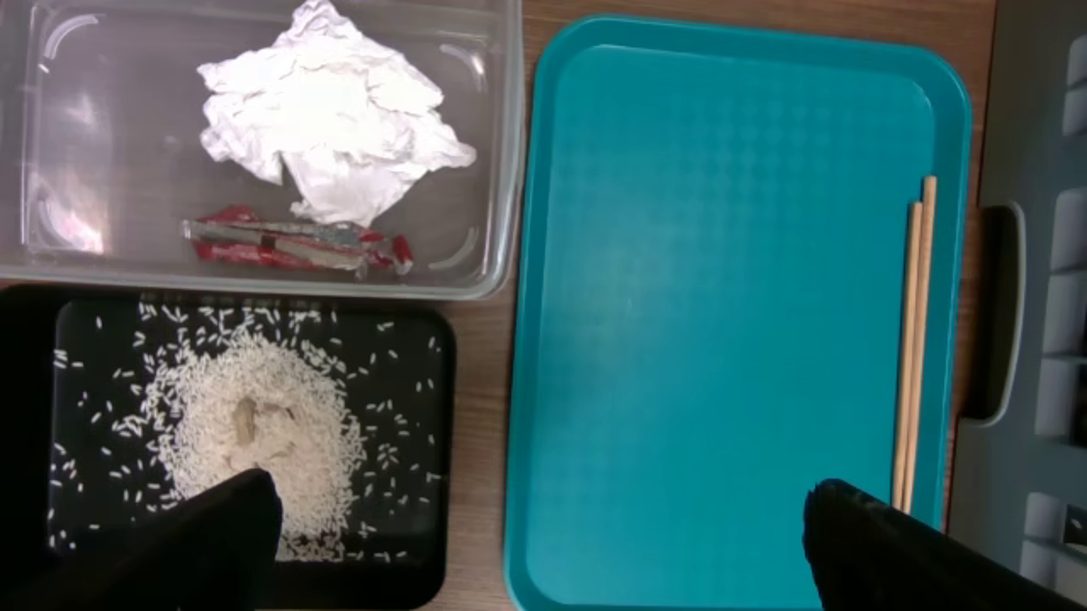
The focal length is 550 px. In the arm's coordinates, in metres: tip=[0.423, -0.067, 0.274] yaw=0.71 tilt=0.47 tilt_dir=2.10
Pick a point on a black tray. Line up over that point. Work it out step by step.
Black tray: at (55, 313)
Going straight down, the gripper lands at: (504, 357)
Error right in the picture ≈ -0.286 m
Error up in the picture ≈ 0.028 m
Picture right, in the arm's axes = (cos(yaw), sin(yaw)) = (cos(0.71), sin(0.71)) = (0.758, 0.652)
Picture up, in the arm's axes = (-sin(yaw), cos(yaw)) = (-0.652, 0.758)
Move = error right × picture right + error up × picture up = -0.286 × (0.758, 0.652) + 0.028 × (-0.652, 0.758) = (-0.235, -0.165) m
Goal = tip + move = (0.423, -0.067) + (-0.235, -0.165) = (0.188, -0.232) m
Length of the move = √((-0.235)² + (-0.165)²) = 0.287 m
Already lined up (within 0.02 m)? 0.287 ≥ 0.02, so no
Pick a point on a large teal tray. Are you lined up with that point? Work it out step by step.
Large teal tray: at (737, 145)
Going straight down, the gripper lands at: (504, 357)
Error right in the picture ≈ 0.160 m
Error up in the picture ≈ 0.149 m
Picture right, in the arm's axes = (cos(yaw), sin(yaw)) = (cos(0.71), sin(0.71)) = (0.758, 0.652)
Picture up, in the arm's axes = (-sin(yaw), cos(yaw)) = (-0.652, 0.758)
Move = error right × picture right + error up × picture up = 0.160 × (0.758, 0.652) + 0.149 × (-0.652, 0.758) = (0.024, 0.217) m
Goal = tip + move = (0.423, -0.067) + (0.024, 0.217) = (0.447, 0.150) m
Length of the move = √(0.024² + 0.217²) = 0.218 m
Lined up (within 0.02 m)? 0.218 ≥ 0.02, so no
